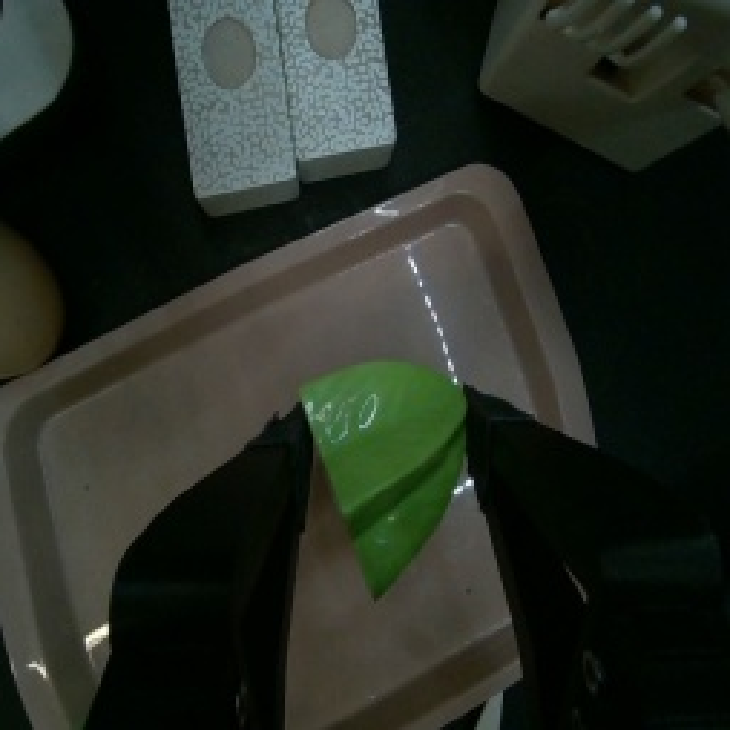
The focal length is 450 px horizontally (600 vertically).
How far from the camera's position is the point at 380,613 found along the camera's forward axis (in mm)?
211

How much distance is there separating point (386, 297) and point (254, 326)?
64 millimetres

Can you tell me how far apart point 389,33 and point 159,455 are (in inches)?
7.69

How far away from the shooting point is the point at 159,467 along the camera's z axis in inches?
8.18

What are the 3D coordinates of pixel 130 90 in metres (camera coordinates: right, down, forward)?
(-0.114, -0.100, 0.218)

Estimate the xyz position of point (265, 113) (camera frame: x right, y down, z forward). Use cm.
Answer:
(-4.4, -8.3, 19.9)

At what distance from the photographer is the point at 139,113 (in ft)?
0.714

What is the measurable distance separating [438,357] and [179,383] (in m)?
0.124

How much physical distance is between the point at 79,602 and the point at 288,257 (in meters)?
0.147

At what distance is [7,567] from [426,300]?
0.649 ft

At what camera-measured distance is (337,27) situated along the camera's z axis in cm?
20.5

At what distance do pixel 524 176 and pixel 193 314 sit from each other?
0.175 metres

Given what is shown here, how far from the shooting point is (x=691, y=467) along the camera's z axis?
0.796ft

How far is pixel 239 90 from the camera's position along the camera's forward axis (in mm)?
198

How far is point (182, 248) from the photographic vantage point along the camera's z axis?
0.216 metres

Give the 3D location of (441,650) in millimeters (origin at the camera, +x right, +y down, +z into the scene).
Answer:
(36, 101, 211)

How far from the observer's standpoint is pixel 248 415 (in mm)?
213

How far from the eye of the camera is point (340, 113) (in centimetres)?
20.3
